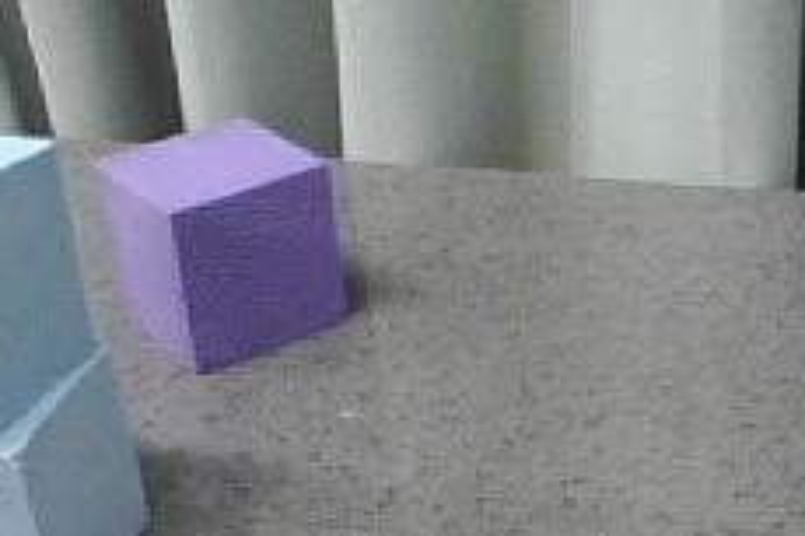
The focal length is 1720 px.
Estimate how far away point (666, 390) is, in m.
0.555
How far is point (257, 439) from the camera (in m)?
0.543
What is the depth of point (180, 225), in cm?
55.3
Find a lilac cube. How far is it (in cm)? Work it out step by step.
Position in the image: (218, 211)
Opposite edges: (201, 132), (256, 353)
Span in pixels = √((256 - 201)² + (353 - 132)²) = 228 px
Physical span ≈ 8.0 cm
Distance from the camera = focal length × physical span / span in pixels = 1720 × 8.0 / 228 = 60.4 cm
